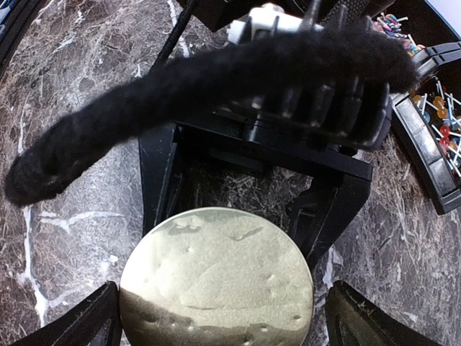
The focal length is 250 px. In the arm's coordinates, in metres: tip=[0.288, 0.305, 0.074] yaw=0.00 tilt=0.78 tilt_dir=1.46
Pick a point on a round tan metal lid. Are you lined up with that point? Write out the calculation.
Round tan metal lid: pixel (217, 277)
Spot straight below the gripper: (224, 298)
Error right in the picture ≈ -0.003 m
Error up in the picture ≈ 0.010 m
Picture right, in the arm's axes = (cos(yaw), sin(yaw)) = (cos(0.00), sin(0.00)) = (1.000, 0.000)
Picture up, in the arm's axes = (-sin(yaw), cos(yaw)) = (0.000, 1.000)
Move = error right × picture right + error up × picture up = -0.003 × (1.000, 0.000) + 0.010 × (0.000, 1.000) = (-0.003, 0.010) m
Target = tip + move = (0.288, 0.305) + (-0.003, 0.010) = (0.285, 0.315) m
Distance to move = √((-0.003)² + 0.010²) = 0.010 m
Lined up (within 0.02 m)? 0.010 < 0.02, so yes
